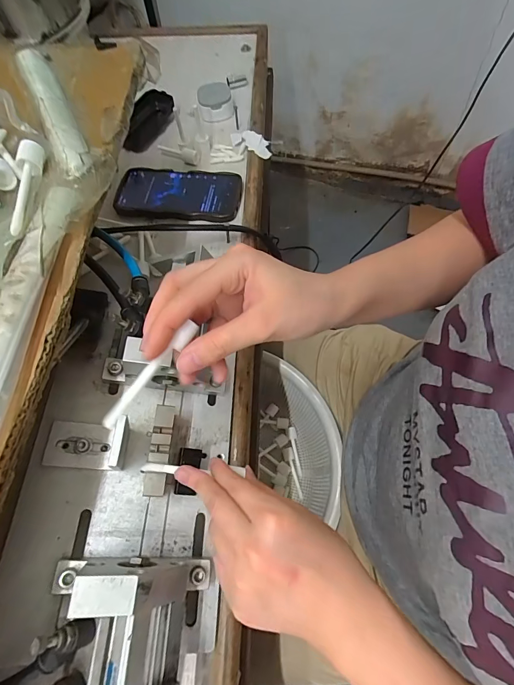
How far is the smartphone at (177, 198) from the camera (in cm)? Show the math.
Edge pixels: (116, 191), (241, 198)
Physical size across the line of sight: about 17.3 cm
Size in the image = sqrt((241 - 116)^2 + (198 - 191)^2) = 125 px
Focal length: about 350 px
Distance = focal length * physical size / size in the image = 350 * 17.3 / 125 = 48.4 cm
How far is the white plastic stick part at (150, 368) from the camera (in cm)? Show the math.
Edge pixels: (195, 323), (102, 425)
Physical size across the line of sight: about 8.6 cm
Size in the image = sqrt((195 - 102)^2 + (425 - 323)^2) = 138 px
Distance = focal length * physical size / size in the image = 350 * 8.6 / 138 = 21.8 cm
